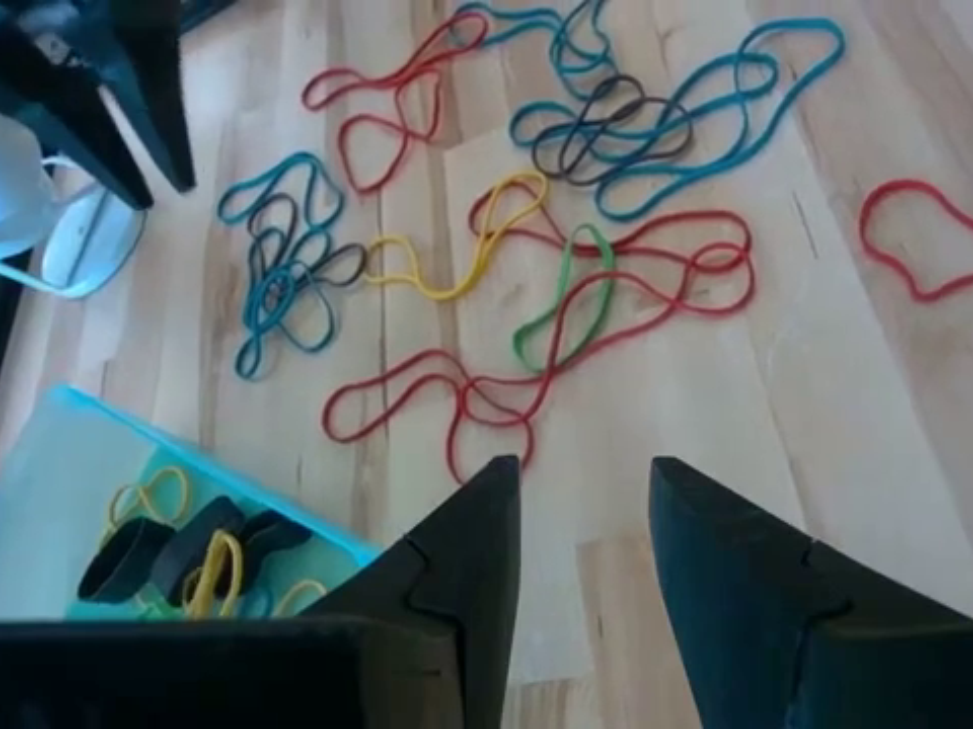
Query: Is the teal bin at pixel (86, 452) left or right of the robot hand? Reply in plain English.
Result: To bring the tool in line with the teal bin at pixel (86, 452), nudge it left.
Query: How far forward is the teal bin at pixel (86, 452), measured from the fingertips along where the gripper points? Reply in plain English.
Result: Moving straight along its axis, the tool tip reaches the level of the teal bin at pixel (86, 452) after 23.3 centimetres.
